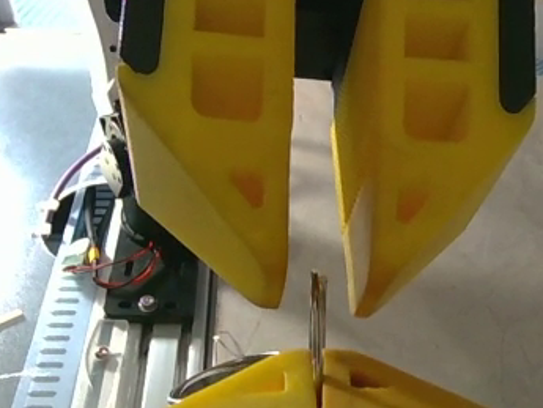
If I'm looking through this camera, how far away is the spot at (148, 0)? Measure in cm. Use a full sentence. The range from the camera to the spot at (148, 0) is 9.2 cm.
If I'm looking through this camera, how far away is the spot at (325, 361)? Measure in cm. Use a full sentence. The range from the camera to the spot at (325, 361) is 8.7 cm.
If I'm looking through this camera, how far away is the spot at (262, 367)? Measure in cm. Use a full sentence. The range from the camera to the spot at (262, 367) is 8.7 cm.
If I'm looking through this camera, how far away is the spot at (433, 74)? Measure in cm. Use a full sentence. The range from the camera to the spot at (433, 74) is 9.3 cm.
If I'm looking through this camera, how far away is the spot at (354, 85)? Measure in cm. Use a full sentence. The range from the camera to the spot at (354, 85) is 12.5 cm.
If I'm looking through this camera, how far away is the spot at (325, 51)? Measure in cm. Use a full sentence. The range from the camera to the spot at (325, 51) is 14.8 cm.
